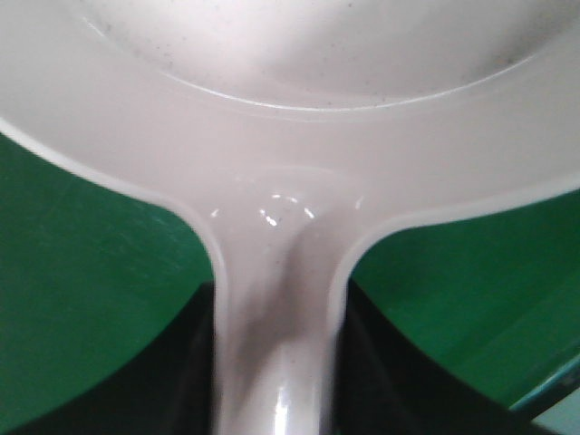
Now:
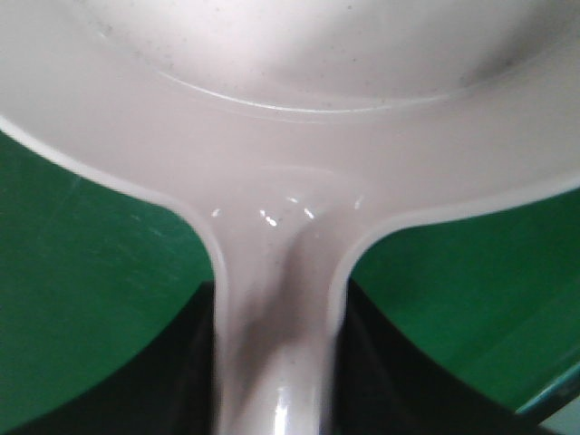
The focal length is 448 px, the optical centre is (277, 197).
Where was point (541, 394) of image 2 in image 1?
[545, 382]
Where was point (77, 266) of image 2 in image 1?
[79, 255]
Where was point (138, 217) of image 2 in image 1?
[140, 206]
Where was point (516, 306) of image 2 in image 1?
[521, 294]
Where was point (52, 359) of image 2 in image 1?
[55, 347]
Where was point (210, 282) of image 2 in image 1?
on the gripper
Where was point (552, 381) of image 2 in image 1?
[557, 369]
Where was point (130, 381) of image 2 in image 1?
on the gripper
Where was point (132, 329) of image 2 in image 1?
[135, 318]
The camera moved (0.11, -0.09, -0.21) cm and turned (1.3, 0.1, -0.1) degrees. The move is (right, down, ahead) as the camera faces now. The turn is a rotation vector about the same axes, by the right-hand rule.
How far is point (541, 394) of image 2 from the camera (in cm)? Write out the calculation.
Same point in image 1: (545, 382)
Lens distortion: small
Without the rotation = (545, 382) rotated by (-1.3, -0.1, 0.1) degrees = (546, 394)
Shift in x = 546 - 541 = 5 px, too small to triangulate
Depth ~ 19.6 cm
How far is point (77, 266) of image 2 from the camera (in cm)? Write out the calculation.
Same point in image 1: (79, 255)
Lens distortion: small
Without the rotation = (79, 255) rotated by (-1.3, -0.1, 0.1) degrees = (77, 265)
Shift in y = 265 - 266 = -1 px, too small to triangulate
Depth ~ 21.4 cm
